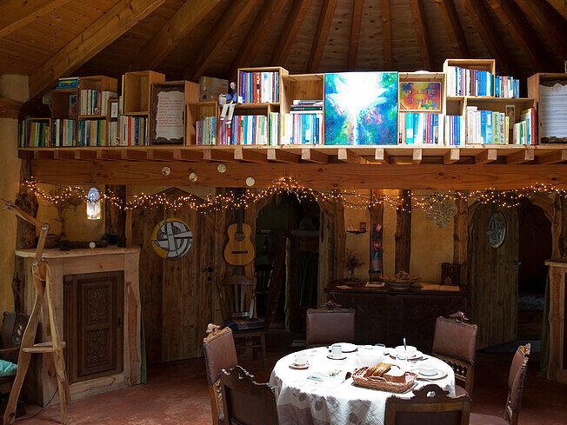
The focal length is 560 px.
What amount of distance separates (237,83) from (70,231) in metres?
2.70

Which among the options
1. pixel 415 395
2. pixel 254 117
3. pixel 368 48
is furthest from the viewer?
pixel 368 48

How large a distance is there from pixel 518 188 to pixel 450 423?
3.24 metres

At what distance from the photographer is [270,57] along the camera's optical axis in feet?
21.6

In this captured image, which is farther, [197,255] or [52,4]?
[197,255]

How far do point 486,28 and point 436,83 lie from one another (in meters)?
1.09

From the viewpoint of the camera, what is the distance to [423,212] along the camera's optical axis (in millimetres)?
7412

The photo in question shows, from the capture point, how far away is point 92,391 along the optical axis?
619 cm

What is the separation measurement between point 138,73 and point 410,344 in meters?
4.34

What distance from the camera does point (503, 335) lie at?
7975mm

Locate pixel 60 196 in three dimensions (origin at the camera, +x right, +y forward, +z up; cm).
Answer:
(-238, 631, 17)

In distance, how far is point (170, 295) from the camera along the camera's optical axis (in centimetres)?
748

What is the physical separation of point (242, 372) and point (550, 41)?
4.33m

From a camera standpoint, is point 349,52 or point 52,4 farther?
point 349,52

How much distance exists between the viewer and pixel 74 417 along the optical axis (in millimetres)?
5573

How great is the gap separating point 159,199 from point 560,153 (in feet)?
15.1

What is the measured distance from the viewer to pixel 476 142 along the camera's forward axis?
469 centimetres

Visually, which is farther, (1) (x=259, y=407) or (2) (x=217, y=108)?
(2) (x=217, y=108)

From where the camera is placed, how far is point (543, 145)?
4630mm

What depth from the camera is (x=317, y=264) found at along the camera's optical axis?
9.09 metres

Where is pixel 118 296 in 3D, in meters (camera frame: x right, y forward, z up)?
(-1.78, 6.35, -0.92)

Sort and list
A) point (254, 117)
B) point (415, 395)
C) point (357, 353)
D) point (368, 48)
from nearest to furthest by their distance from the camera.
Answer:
1. point (415, 395)
2. point (357, 353)
3. point (254, 117)
4. point (368, 48)

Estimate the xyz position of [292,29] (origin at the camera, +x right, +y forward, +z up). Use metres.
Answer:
(0.10, 5.57, 1.84)
